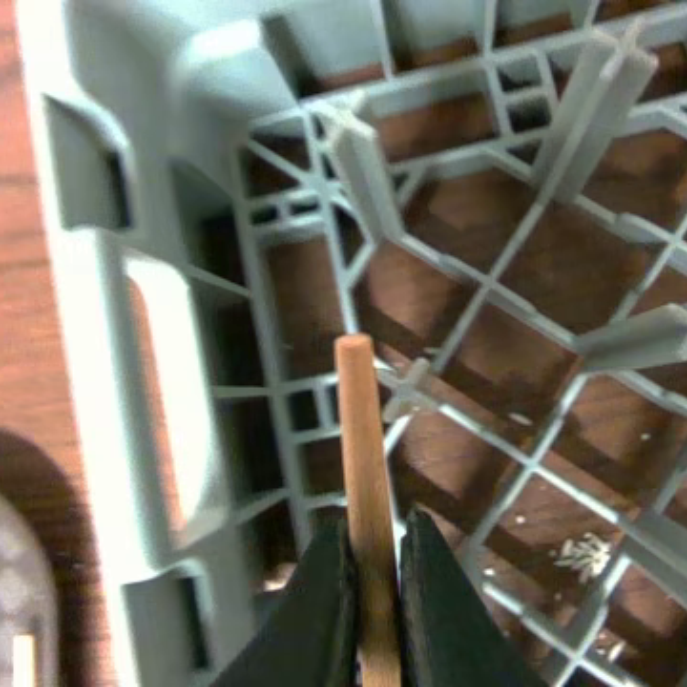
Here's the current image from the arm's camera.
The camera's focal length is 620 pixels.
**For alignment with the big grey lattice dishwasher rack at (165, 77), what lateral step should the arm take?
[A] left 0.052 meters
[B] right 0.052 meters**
A

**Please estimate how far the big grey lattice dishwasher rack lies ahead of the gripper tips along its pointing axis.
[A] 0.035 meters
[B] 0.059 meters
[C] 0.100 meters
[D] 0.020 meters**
C

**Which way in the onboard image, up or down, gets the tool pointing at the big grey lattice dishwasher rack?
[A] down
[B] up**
B

